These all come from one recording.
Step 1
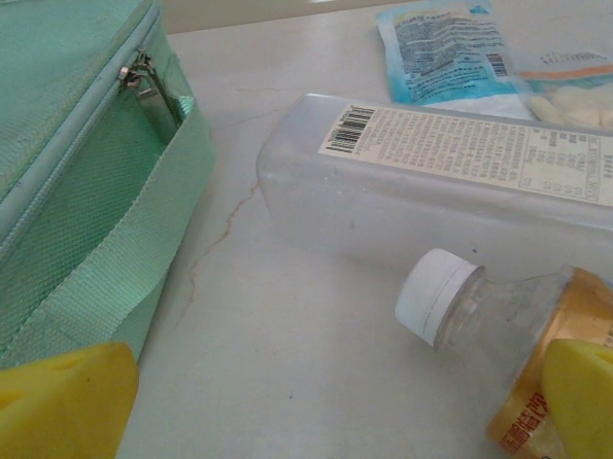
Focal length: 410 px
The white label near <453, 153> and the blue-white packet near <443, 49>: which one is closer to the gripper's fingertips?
The white label
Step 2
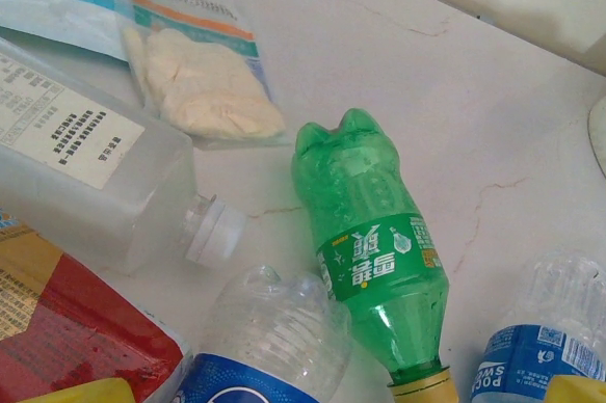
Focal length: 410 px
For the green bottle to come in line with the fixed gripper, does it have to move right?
No
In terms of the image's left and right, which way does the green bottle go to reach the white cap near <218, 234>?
Left
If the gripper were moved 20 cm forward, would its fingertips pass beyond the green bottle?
Yes
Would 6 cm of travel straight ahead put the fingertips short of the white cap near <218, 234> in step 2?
Yes
